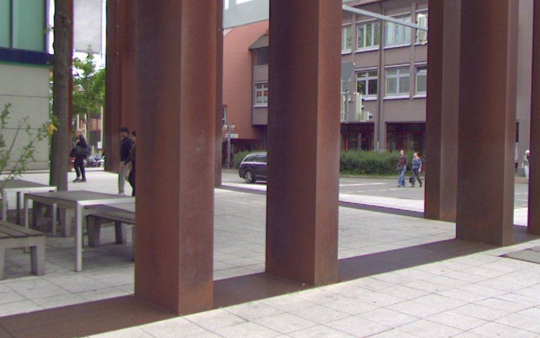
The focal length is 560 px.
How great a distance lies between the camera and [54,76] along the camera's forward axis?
10.4 m

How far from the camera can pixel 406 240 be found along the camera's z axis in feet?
27.4

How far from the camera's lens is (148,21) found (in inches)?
191

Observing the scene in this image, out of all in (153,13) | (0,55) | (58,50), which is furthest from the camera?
(0,55)

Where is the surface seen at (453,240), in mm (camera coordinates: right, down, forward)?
(2722, 1018, 8473)

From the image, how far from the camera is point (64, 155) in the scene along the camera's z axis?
10.5 m

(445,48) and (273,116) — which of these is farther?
(445,48)

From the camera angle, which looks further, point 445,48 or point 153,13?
point 445,48

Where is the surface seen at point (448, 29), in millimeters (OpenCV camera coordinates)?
(3426, -2597, 10834)

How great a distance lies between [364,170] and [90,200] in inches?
1207

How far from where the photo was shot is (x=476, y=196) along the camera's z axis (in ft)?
28.4

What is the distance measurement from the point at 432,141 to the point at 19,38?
1725 centimetres

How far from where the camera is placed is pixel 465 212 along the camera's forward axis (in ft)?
28.9

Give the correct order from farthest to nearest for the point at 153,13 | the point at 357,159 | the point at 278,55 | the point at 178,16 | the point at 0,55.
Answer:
the point at 357,159, the point at 0,55, the point at 278,55, the point at 153,13, the point at 178,16

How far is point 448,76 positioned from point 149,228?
7.71 m

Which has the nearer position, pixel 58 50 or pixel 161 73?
pixel 161 73

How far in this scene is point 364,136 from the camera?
167ft

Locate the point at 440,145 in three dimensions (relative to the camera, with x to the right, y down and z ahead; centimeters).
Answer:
(327, -44, 1089)

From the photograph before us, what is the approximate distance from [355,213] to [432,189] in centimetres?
155

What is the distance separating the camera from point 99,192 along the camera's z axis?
7.18 meters

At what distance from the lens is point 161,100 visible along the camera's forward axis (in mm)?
4751

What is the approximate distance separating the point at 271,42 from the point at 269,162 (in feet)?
4.12

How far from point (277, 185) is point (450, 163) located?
5.93 meters
